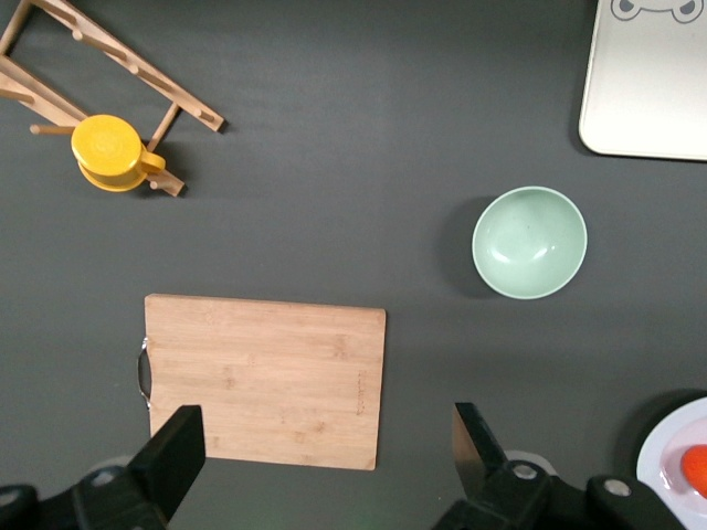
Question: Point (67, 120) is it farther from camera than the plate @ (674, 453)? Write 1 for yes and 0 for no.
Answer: 0

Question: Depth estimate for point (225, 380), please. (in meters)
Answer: I'd say 0.603 m.

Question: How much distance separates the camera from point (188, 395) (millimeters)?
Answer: The camera is 611 mm from point (188, 395).

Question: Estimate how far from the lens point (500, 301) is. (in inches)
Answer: Point (500, 301) sits about 22.7 in away.

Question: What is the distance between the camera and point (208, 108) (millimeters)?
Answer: Around 530 mm.

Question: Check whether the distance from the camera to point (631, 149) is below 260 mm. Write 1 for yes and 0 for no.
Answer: 0

